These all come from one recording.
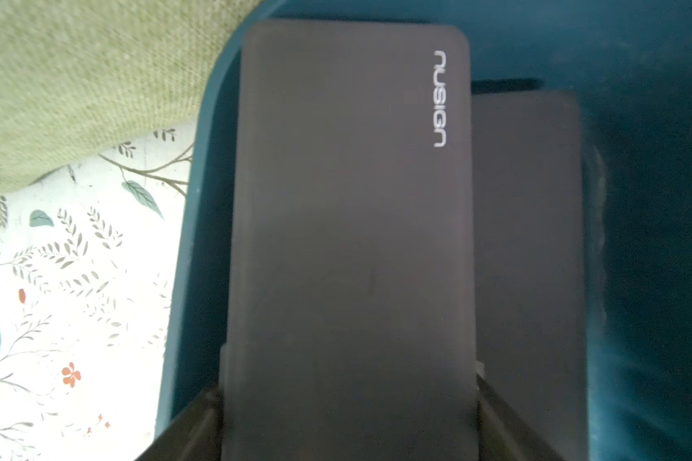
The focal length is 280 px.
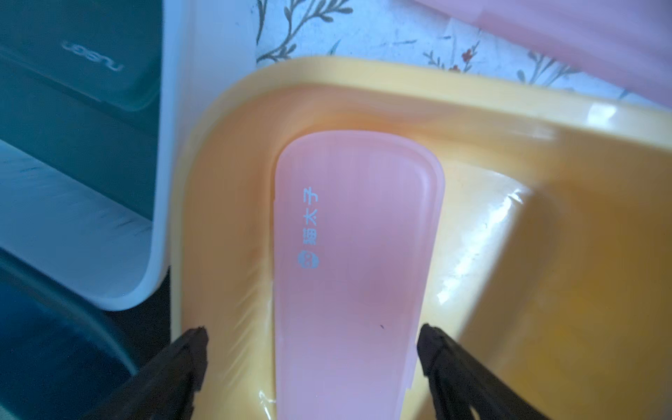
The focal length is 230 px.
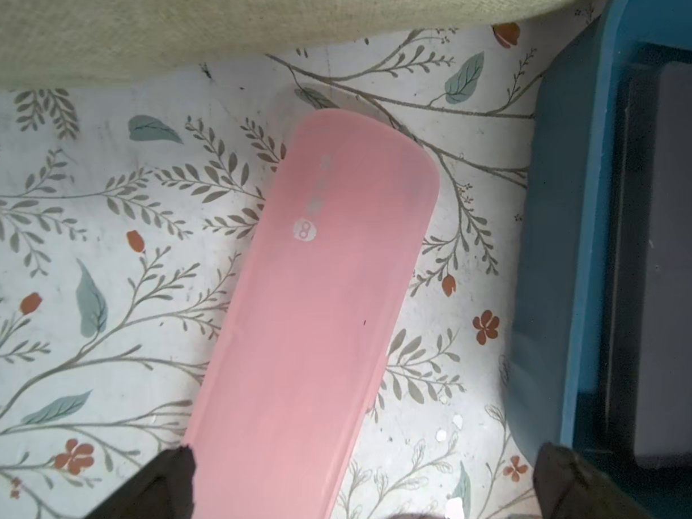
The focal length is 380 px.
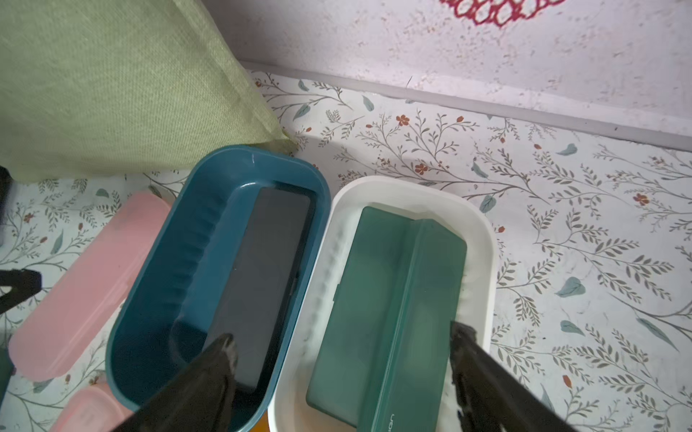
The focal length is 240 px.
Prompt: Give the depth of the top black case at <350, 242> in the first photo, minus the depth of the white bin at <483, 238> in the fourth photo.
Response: -15.7 cm

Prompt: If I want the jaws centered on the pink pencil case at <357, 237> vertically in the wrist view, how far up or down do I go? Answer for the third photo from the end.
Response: up 2.5 cm

